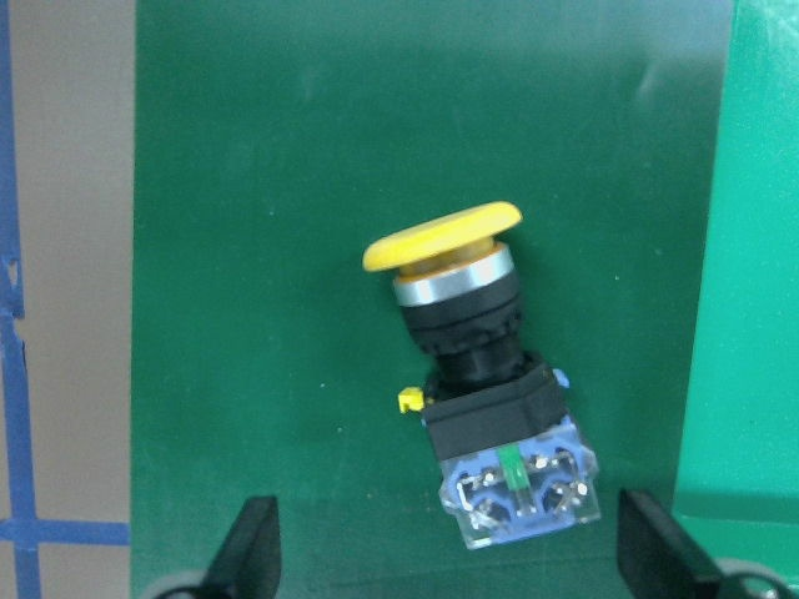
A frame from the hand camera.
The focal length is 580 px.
Question: in the cam frame, jaws up or down toward the yellow button at (x=465, y=227)
Return JSON.
Answer: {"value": "up"}

Question: Give me the depth of the yellow button at (x=465, y=227). (in inches) Return JSON.
Answer: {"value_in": 5.4}

